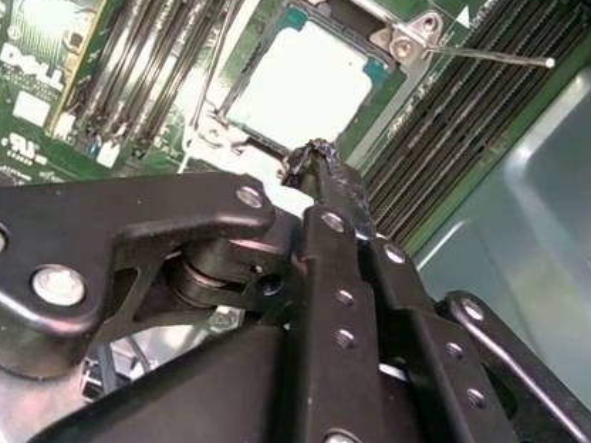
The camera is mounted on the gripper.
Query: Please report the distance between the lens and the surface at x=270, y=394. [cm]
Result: Its depth is about 7.8 centimetres.
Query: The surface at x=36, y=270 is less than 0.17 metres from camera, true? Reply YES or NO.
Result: YES.
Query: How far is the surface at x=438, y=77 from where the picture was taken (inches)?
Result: Close to 9.1 inches.
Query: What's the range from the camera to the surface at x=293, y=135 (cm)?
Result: 23.7 centimetres, roughly.
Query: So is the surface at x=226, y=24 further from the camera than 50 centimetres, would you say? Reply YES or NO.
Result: NO.
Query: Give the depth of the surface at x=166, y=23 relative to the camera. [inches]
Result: It's roughly 8.5 inches from the lens.
